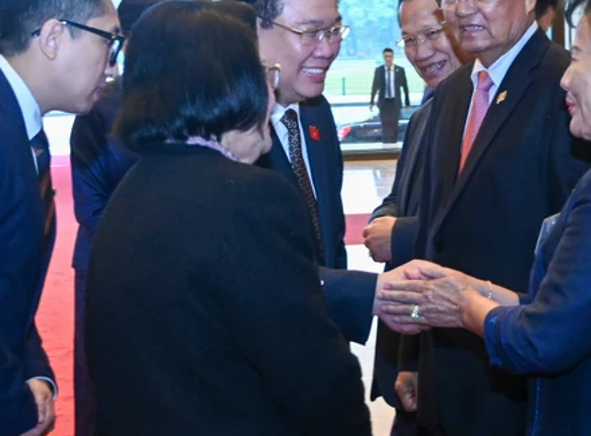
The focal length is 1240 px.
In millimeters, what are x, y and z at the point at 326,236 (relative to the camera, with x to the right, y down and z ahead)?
(76, 45, 3059)

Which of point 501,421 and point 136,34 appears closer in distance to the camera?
point 136,34

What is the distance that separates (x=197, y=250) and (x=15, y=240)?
1.48 feet

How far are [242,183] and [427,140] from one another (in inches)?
54.4

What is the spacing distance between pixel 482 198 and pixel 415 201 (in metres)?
0.59

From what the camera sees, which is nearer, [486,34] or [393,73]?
[486,34]

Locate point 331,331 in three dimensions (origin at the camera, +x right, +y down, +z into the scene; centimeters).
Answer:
(5, 17, 184)

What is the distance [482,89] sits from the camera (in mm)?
2897

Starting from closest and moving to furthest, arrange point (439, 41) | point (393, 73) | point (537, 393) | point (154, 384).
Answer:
point (154, 384) < point (537, 393) < point (439, 41) < point (393, 73)

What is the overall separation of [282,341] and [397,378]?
1.56m

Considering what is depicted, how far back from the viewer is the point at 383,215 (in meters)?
3.44

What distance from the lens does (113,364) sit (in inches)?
73.1

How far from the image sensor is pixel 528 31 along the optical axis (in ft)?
9.68

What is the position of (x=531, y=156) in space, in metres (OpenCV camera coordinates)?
(0.50, -0.13, 2.62)

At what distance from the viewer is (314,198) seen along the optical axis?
303 centimetres

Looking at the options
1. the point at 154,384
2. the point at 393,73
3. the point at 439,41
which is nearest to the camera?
the point at 154,384

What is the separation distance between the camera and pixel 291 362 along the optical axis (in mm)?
1783

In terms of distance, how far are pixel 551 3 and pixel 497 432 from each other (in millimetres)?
1233

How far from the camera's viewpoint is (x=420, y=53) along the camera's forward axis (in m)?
3.89

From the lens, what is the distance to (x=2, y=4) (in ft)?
7.28

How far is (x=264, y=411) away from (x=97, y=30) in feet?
2.56

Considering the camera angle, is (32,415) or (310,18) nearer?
(32,415)

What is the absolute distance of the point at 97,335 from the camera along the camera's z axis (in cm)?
188
